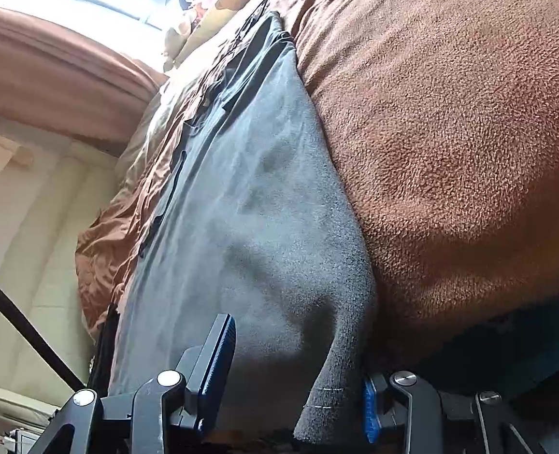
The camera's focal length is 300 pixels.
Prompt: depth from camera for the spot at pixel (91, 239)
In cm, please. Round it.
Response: About 113 cm from the camera.

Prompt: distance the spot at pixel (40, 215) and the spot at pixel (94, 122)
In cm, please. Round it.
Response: I get 67 cm.

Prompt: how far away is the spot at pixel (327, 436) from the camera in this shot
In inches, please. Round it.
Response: I'd say 3 in.

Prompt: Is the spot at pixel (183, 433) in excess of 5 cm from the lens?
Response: Yep.

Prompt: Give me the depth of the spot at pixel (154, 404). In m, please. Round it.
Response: Maybe 0.07 m.

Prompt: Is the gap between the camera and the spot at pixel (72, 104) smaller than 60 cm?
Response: Nope.

